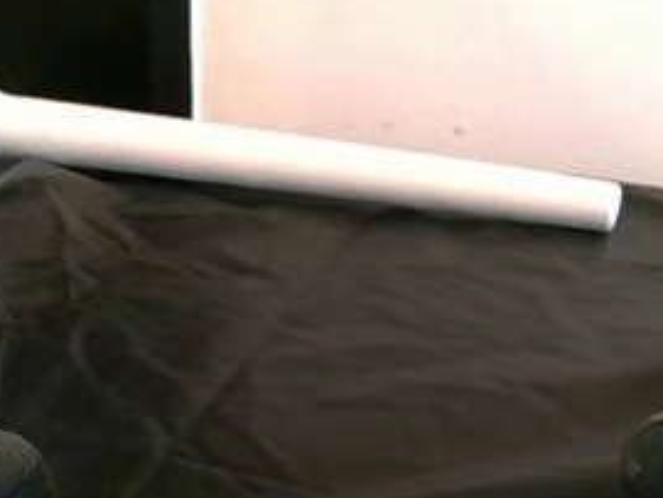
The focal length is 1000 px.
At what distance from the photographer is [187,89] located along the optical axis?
0.730 meters

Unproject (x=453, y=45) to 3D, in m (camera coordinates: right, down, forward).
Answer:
(0.077, -0.130, 0.667)

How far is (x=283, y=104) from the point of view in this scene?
0.705 m

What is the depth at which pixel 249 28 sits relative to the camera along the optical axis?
2.306ft

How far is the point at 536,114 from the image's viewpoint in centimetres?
65.8

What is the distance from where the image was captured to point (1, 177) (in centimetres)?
54.3

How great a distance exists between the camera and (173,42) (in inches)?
28.80

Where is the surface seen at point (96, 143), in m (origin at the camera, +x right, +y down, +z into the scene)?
(-0.140, -0.062, 0.586)

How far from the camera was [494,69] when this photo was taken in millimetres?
662

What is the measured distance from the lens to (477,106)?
2.195 ft

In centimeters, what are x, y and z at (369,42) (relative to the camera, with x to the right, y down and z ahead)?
(2.3, -13.6, 68.3)

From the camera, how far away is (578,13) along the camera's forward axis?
64.1 cm
